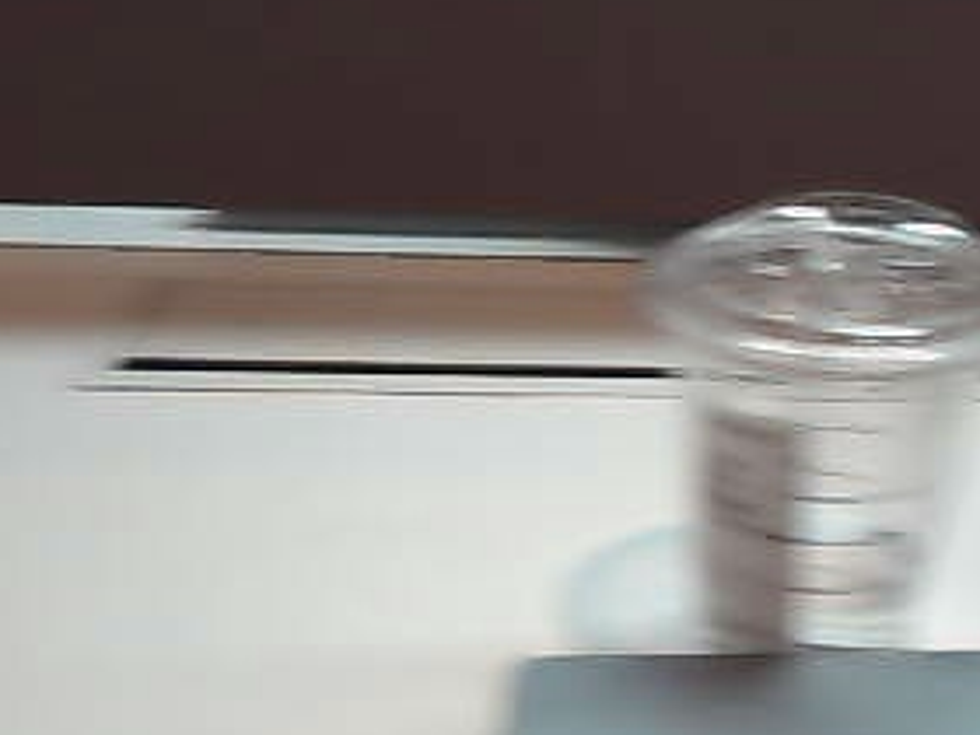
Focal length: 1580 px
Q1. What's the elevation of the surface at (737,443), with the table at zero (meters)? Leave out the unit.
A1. 0.072

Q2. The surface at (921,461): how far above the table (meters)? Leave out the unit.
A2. 0.069

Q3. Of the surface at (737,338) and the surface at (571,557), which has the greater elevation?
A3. surface at (737,338)

